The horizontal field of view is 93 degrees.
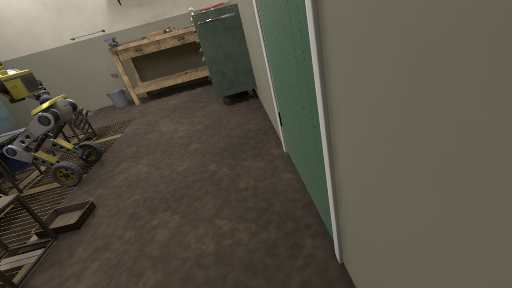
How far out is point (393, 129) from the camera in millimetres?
360

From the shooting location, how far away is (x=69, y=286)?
1.087 meters

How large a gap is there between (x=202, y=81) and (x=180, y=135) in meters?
2.331

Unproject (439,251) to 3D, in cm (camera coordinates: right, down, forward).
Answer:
(24.6, 14.4, 33.0)

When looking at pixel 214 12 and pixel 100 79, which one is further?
pixel 100 79

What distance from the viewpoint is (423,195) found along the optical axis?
332 millimetres

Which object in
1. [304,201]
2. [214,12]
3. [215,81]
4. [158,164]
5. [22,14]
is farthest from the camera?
[22,14]

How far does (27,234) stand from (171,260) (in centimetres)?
117.6

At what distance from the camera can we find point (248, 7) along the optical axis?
1.627 meters

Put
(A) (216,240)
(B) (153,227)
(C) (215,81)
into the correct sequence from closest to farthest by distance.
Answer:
(A) (216,240)
(B) (153,227)
(C) (215,81)

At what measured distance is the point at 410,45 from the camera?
0.927 ft

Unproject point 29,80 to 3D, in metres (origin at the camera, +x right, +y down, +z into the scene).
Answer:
(-1.611, -0.452, 1.750)

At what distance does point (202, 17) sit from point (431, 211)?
255.3 centimetres

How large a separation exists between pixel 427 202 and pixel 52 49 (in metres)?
5.298

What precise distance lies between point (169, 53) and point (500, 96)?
4.602m

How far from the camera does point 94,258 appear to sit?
3.942ft

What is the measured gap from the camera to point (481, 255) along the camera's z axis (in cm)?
26.2

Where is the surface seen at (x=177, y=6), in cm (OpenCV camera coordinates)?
(-125.2, -219.2, 392.3)

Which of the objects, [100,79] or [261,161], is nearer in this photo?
[261,161]

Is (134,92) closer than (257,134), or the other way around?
(257,134)

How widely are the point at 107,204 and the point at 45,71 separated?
153.38 inches

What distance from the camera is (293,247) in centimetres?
99.7

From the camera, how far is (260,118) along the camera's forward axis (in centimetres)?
227.6
